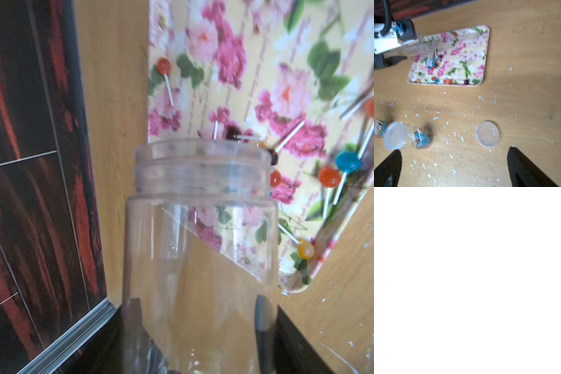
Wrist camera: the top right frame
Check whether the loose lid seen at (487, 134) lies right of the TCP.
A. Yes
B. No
A.

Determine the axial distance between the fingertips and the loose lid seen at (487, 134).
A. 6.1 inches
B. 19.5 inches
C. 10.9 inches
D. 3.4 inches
A.

